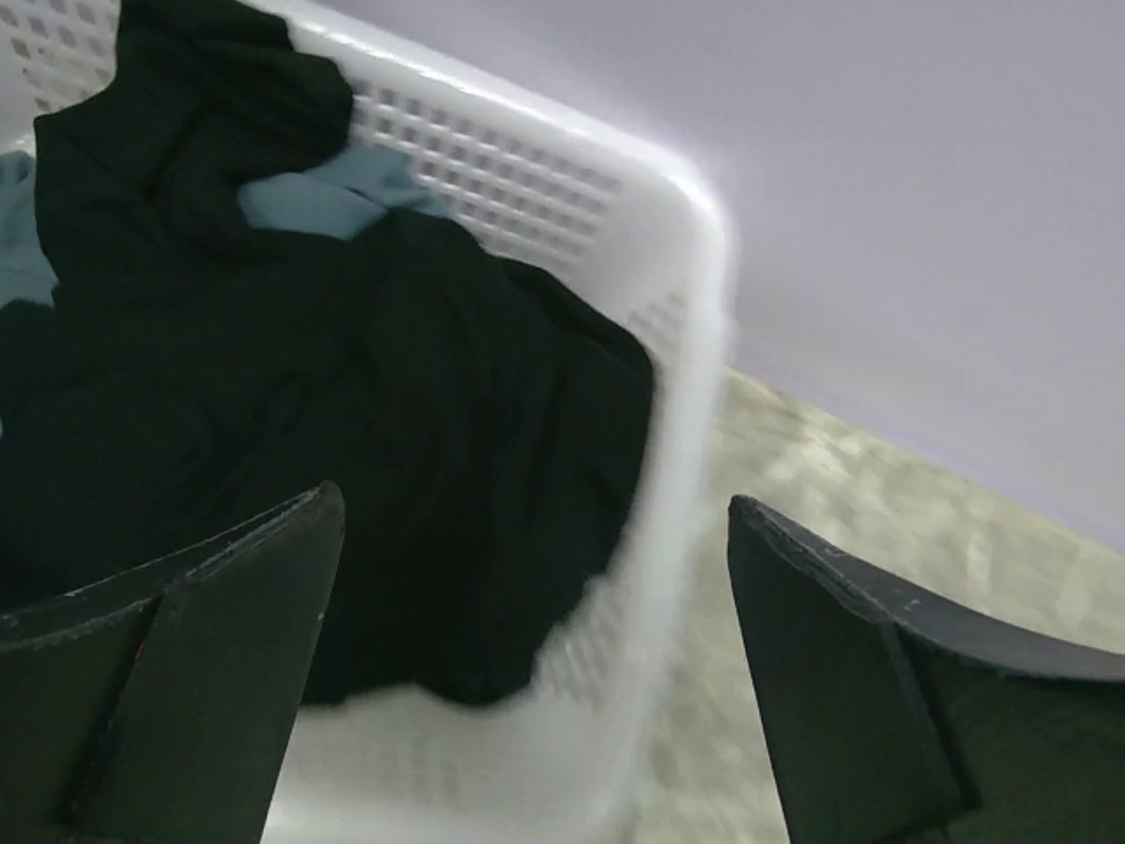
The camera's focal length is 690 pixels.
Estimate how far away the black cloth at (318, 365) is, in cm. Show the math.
Physical size ~ 20.7 cm
Edge pixels: (61, 284), (639, 467)
Size in the image = sqrt((639 - 61)**2 + (467 - 284)**2) = 606 px
Distance = focal length * physical size / size in the image = 690 * 20.7 / 606 = 23.6 cm
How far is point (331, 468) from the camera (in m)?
0.230
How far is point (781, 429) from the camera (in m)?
0.387
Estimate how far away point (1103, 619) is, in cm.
41.8
